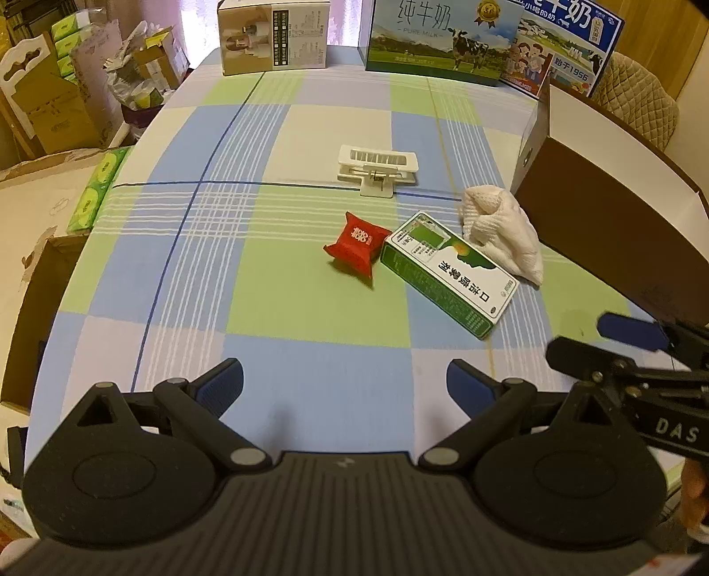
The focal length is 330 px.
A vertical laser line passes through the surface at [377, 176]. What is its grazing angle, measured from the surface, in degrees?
16 deg

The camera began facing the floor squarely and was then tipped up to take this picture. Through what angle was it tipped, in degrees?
30 deg

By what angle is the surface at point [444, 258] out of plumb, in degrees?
88 deg

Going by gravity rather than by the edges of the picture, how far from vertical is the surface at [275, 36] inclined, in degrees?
2 deg

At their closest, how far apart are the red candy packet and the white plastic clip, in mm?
55 mm

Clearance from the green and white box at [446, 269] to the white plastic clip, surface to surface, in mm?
57 mm

